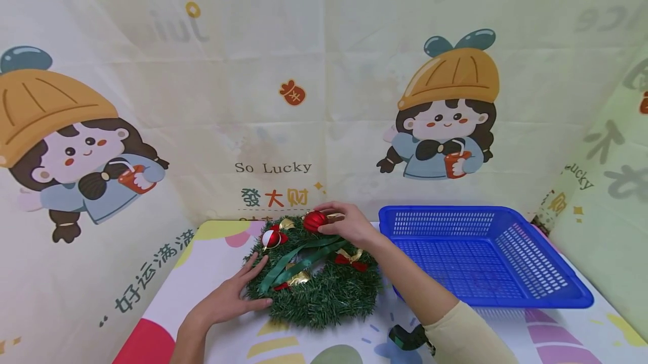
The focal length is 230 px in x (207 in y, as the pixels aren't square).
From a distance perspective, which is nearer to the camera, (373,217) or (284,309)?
(284,309)

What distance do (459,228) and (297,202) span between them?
46.1 centimetres

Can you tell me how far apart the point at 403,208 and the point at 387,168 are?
0.410 ft

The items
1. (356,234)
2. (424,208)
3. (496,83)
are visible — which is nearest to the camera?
(356,234)

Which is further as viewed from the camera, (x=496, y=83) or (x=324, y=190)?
(x=324, y=190)

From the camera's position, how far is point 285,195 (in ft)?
2.261

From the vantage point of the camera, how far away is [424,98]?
1.735 ft

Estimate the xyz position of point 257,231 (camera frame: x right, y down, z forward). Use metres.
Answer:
(-0.200, 0.167, 0.697)

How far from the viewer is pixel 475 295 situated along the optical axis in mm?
514

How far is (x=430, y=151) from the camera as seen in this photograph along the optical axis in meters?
0.603

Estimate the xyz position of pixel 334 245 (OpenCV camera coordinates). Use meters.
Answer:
(0.025, 0.176, 0.577)

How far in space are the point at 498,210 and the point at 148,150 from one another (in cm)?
90.6

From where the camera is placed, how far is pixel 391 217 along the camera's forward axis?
0.609 metres

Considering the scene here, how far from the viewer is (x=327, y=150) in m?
0.608

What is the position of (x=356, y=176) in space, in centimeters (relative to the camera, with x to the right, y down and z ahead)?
(8.7, -1.6, 65.2)

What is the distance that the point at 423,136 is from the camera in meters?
0.583

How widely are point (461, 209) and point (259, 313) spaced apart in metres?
0.565

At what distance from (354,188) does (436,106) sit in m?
0.305

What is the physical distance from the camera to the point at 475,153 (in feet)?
1.972

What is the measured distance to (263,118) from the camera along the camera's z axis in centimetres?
57.6

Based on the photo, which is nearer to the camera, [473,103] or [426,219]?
[473,103]

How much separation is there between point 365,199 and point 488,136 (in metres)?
0.356

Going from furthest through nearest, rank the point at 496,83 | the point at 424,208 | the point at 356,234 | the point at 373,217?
the point at 373,217, the point at 424,208, the point at 496,83, the point at 356,234
